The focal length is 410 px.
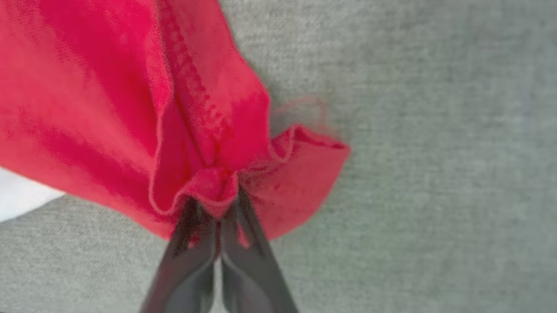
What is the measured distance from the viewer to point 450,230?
0.11 meters

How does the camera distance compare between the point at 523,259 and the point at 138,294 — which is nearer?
the point at 523,259

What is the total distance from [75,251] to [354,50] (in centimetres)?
10.7

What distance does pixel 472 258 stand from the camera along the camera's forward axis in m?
0.11

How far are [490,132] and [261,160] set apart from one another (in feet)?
0.17

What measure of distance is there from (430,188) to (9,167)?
0.12 metres

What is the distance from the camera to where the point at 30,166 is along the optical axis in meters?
0.11

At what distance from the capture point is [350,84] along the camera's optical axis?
10.0 cm

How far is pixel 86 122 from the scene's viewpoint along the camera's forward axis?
0.350 feet

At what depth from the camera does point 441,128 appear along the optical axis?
3.97 inches

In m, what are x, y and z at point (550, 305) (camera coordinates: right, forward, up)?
(0.068, 0.109, -0.037)

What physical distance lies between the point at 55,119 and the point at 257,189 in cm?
6.1

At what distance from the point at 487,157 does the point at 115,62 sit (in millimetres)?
95

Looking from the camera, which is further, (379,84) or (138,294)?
(138,294)

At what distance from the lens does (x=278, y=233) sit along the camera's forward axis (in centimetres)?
11.3

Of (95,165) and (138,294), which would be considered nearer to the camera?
(95,165)

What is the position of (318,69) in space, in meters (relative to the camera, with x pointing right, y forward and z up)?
(0.009, 0.100, 0.021)

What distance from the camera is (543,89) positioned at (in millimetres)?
97

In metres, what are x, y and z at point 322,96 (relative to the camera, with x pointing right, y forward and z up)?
(0.010, 0.102, 0.015)

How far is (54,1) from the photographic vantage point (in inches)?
3.95
